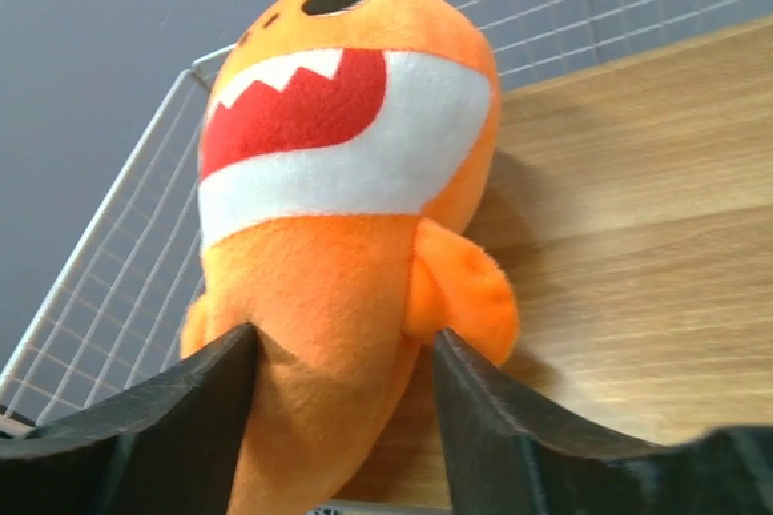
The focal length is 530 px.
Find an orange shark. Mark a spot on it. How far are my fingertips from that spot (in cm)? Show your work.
Where the fingertips would meet: at (341, 339), depth ≈ 14.9 cm
Orange shark: at (354, 109), depth ≈ 13.9 cm
Ahead = object depth - fingertip depth = 13.9 - 14.9 = -1.0 cm
Right of the fingertips ≈ 0.4 cm
Down from the fingertips ≈ -6.2 cm
Straight-line distance = √(ahead² + right² + down²) = √((-1.0)² + 0.4² + (-6.2)²) = 6.3 cm
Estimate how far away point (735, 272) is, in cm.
15.1
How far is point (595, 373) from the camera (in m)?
0.153
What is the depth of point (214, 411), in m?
0.110
